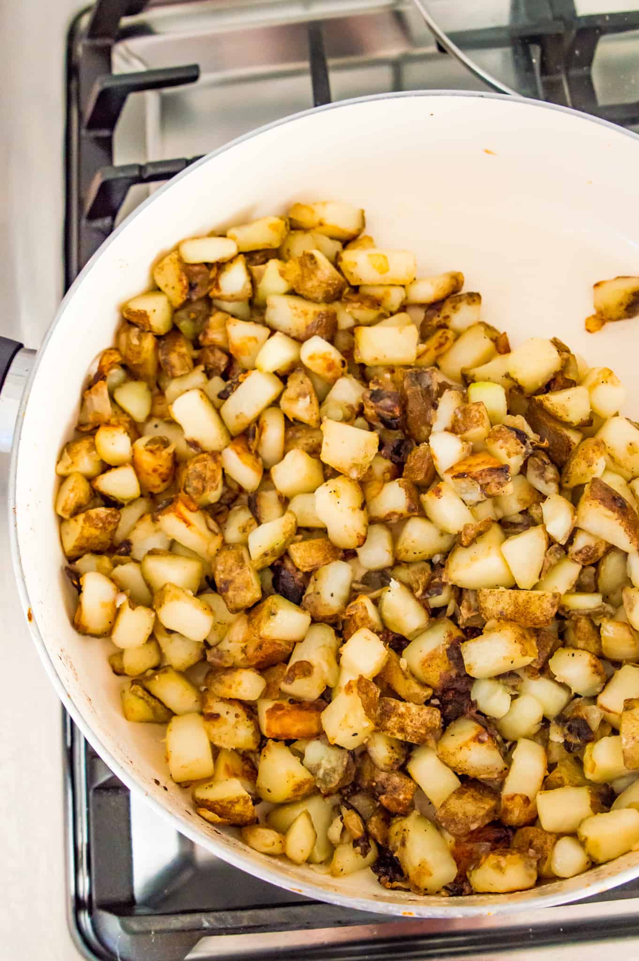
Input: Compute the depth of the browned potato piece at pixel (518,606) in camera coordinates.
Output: approx. 415 millimetres
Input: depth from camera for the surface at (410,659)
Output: approx. 423 millimetres
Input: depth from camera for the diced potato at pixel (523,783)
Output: approx. 412 millimetres
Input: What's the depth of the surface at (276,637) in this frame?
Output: approx. 420 millimetres
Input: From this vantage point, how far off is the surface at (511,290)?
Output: approx. 473 millimetres
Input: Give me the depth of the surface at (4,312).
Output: approx. 456 millimetres
